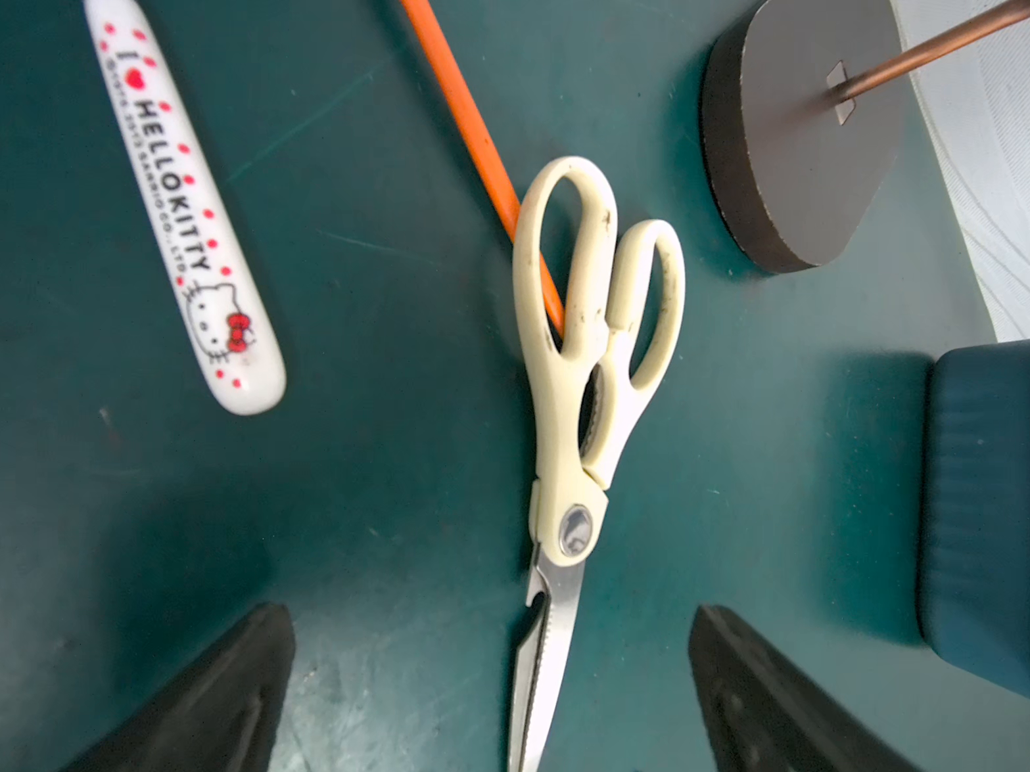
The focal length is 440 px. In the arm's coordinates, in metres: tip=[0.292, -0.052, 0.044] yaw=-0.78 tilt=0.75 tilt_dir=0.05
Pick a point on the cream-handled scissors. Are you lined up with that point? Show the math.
Cream-handled scissors: at (580, 381)
Where the gripper would land if lowered vertically: (428, 580)
Gap right in the picture ≈ 0.046 m
Gap up in the picture ≈ 0.053 m
Picture right, in the arm's axes = (cos(yaw), sin(yaw)) = (cos(-0.78), sin(-0.78)) = (0.711, -0.703)
Picture up, in the arm's axes = (-sin(yaw), cos(yaw)) = (0.703, 0.711)
Move = gap right × picture right + gap up × picture up = 0.046 × (0.711, -0.703) + 0.053 × (0.703, 0.711) = (0.070, 0.005) m
New position = tip + move = (0.292, -0.052) + (0.070, 0.005) = (0.362, -0.047) m
Length of the move = √(0.070² + 0.005²) = 0.070 m
Lined up (within 0.02 m)? 0.070 ≥ 0.02, so no
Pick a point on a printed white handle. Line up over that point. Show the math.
Printed white handle: at (190, 219)
Where the gripper would land if lowered vertically: (428, 580)
Gap right in the picture ≈ -0.057 m
Gap up in the picture ≈ 0.082 m
Picture right, in the arm's axes = (cos(yaw), sin(yaw)) = (cos(-0.78), sin(-0.78)) = (0.711, -0.703)
Picture up, in the arm's axes = (-sin(yaw), cos(yaw)) = (0.703, 0.711)
Move = gap right × picture right + gap up × picture up = -0.057 × (0.711, -0.703) + 0.082 × (0.703, 0.711) = (0.017, 0.098) m
New position = tip + move = (0.292, -0.052) + (0.017, 0.098) = (0.309, 0.046) m
Length of the move = √(0.017² + 0.098²) = 0.099 m
Already lined up (within 0.02 m)? 0.099 ≥ 0.02, so no
